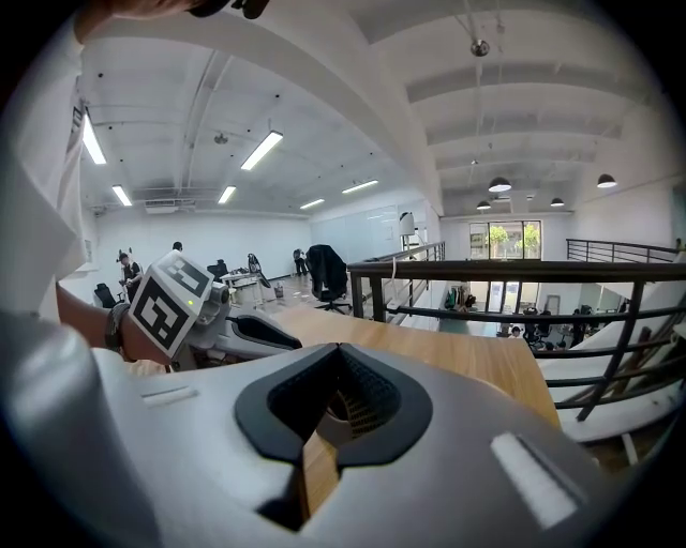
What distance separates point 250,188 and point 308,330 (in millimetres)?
5848

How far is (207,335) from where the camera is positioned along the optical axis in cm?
13.5

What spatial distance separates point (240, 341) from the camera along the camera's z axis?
0.491 feet

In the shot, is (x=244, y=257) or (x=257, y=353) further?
(x=244, y=257)

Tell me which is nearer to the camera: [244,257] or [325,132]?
[325,132]

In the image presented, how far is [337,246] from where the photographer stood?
559.4cm

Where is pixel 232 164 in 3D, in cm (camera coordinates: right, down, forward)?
(-278.9, -267.1, 313.8)

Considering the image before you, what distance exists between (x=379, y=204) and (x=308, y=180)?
2542 millimetres

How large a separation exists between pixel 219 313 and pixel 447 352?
597 mm

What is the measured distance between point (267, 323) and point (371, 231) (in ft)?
16.76

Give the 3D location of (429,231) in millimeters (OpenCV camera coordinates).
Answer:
(2478, -1133, 4298)

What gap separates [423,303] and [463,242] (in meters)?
4.32

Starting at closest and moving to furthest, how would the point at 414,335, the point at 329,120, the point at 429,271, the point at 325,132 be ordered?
the point at 414,335 → the point at 429,271 → the point at 329,120 → the point at 325,132

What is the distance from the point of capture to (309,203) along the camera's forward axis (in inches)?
234.31

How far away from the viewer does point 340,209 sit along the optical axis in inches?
214.06

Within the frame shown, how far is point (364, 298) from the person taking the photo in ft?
3.29

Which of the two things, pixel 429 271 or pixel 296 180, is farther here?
pixel 296 180

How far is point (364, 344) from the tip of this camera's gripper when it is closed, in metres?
0.51

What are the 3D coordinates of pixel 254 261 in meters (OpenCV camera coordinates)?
(-1.840, -0.188, 3.096)

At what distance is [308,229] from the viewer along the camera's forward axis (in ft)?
21.64

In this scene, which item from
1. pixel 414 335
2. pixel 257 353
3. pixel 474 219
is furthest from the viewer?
pixel 474 219

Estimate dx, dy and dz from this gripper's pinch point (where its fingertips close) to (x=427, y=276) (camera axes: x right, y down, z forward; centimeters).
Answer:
(37.3, -2.7, 55.7)

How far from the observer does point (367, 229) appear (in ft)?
16.72

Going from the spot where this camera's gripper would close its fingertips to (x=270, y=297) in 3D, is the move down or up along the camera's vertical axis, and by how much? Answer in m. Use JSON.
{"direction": "down", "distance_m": 0.608}

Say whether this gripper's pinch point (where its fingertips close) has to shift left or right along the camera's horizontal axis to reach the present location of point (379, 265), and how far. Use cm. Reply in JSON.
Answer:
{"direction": "right", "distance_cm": 19.0}

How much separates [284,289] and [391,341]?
14.304 feet

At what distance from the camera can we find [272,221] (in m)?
5.70
